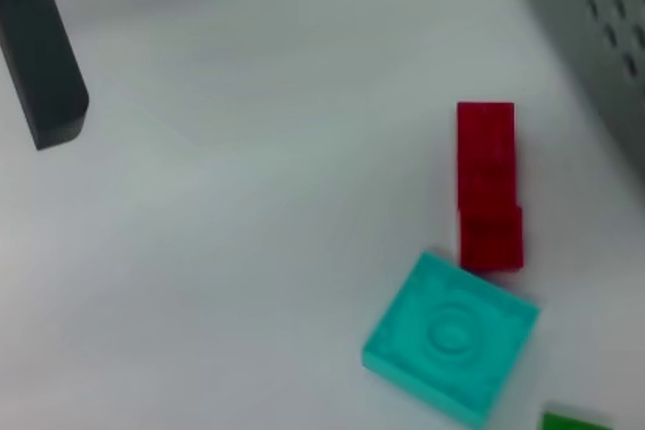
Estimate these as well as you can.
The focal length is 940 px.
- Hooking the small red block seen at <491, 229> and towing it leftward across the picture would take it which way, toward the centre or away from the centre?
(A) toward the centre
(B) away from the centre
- A
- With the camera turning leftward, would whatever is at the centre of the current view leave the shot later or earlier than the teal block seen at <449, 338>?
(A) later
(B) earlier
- A
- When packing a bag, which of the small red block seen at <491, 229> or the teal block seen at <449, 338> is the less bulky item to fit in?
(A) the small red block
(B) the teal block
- A
